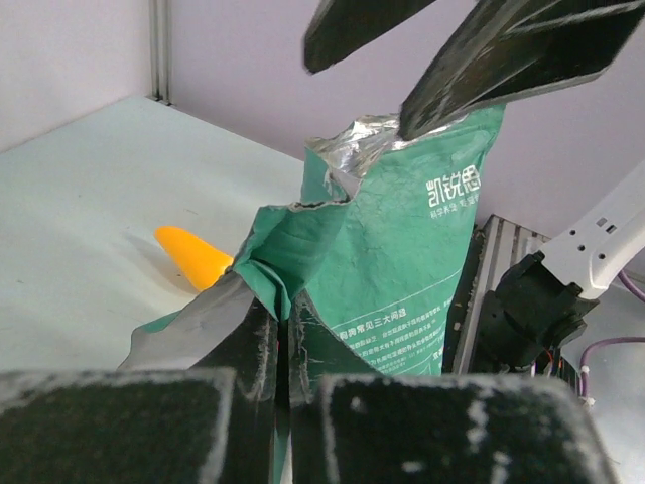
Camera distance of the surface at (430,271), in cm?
20.8 centimeters
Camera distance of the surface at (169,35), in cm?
85.5 centimeters
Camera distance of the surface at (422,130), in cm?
13.0 centimeters
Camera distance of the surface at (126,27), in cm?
77.9 centimeters
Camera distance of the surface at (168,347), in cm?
12.4 centimeters
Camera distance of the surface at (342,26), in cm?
14.0 centimeters
